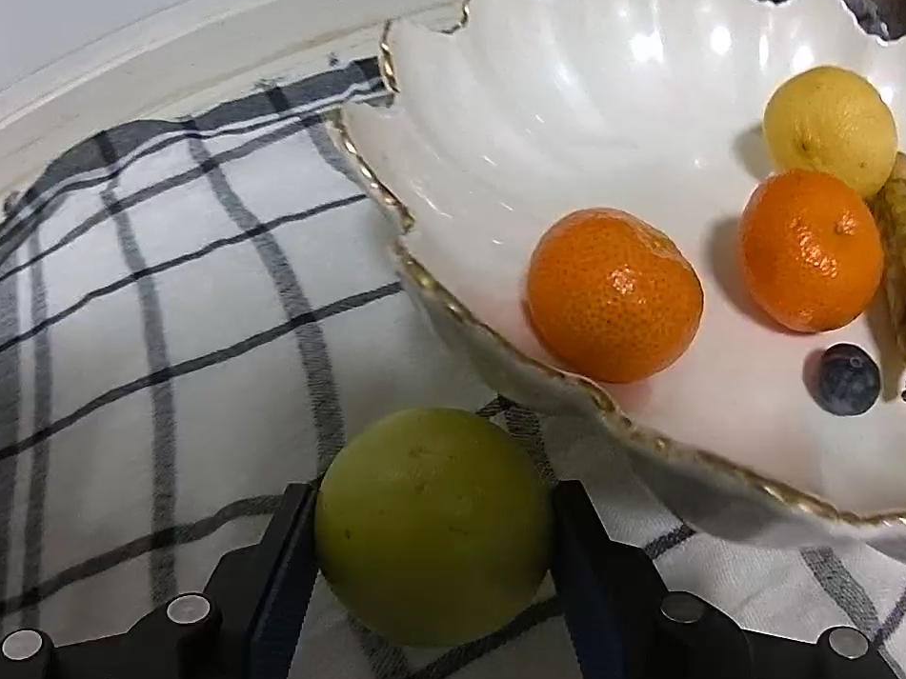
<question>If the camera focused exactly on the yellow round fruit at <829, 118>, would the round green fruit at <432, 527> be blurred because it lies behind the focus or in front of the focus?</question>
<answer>In front of the focus</answer>
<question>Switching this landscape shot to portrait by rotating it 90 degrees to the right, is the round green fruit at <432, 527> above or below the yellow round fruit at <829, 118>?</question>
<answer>Above</answer>
